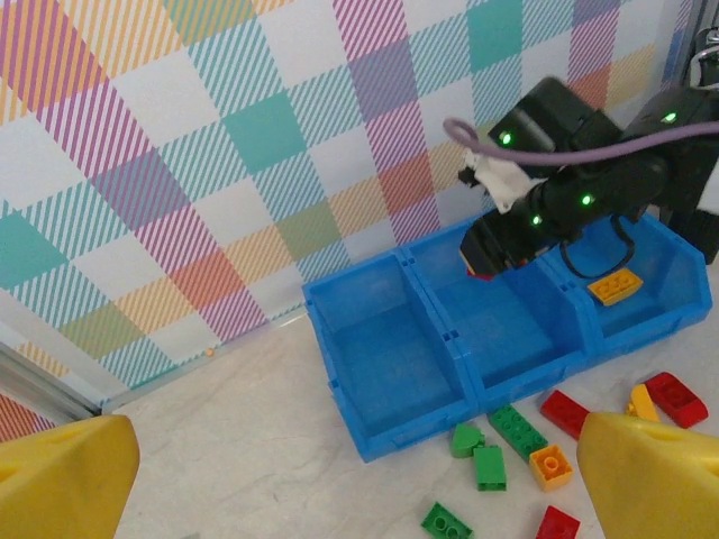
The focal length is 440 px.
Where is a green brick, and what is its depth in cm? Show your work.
Pixel: (488, 457)
Edges: (475, 470), (503, 467)
Size in the image = sqrt((503 - 475)**2 + (470 - 467)**2) = 28 px
Real size ~ 3.1 cm
Depth = focal length * real size / size in the image = 440 * 3.1 / 28 = 48.7 cm
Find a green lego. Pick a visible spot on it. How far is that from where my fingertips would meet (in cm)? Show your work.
Where the fingertips would meet: at (356, 437), depth ~ 9.3 cm
Green lego: at (515, 429), depth ~ 52.3 cm
Ahead = object depth - fingertip depth = 52.3 - 9.3 = 43.0 cm
Right of the fingertips ~ 19.2 cm
Down from the fingertips ~ 15.4 cm
Total distance = sqrt(ahead**2 + right**2 + down**2) = sqrt(43.0**2 + 19.2**2 + 15.4**2) = 49.5 cm
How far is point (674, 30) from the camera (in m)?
0.737
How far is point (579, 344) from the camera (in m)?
0.525
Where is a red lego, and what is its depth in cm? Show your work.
Pixel: (670, 393)
Edges: (664, 411), (688, 387)
Size in the image = sqrt((688 - 664)**2 + (411 - 387)**2) = 34 px
Real size ~ 3.8 cm
Depth = focal length * real size / size in the image = 440 * 3.8 / 34 = 49.2 cm
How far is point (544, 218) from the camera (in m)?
0.411
